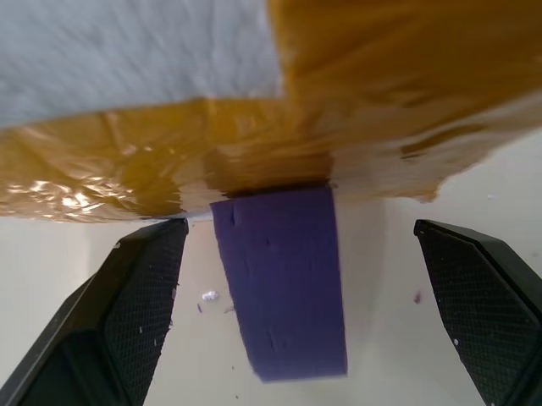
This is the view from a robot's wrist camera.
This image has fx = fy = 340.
### Can you tell if the surface at x=186, y=216 is more than 8 cm away from the camera? Write 1 for yes and 0 for no.
1

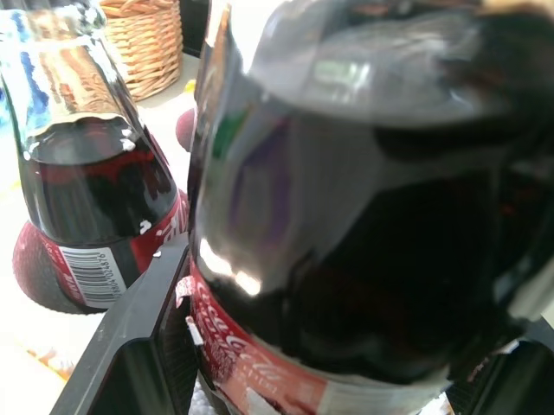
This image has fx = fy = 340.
### Can you tell if the surface at x=164, y=54 is more than 70 cm away from the camera? Write 1 for yes and 0 for no.
0

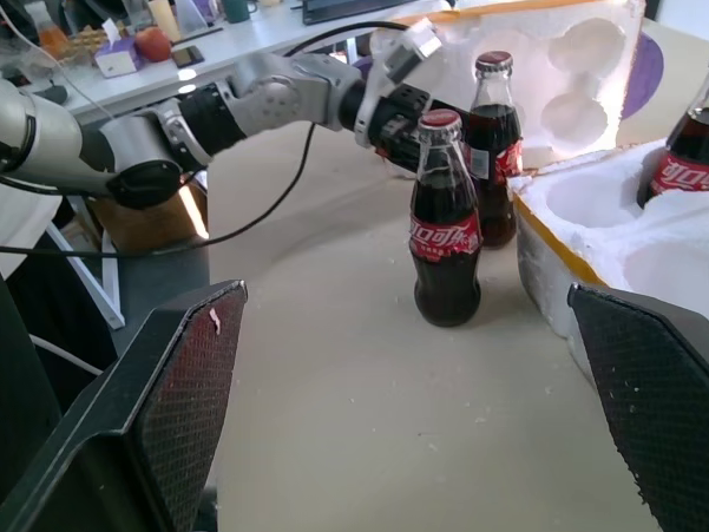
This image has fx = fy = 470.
### Can you tell if the surface at x=504, y=355 is more than 83 cm away from the camera? Write 1 for yes and 0 for no.
0

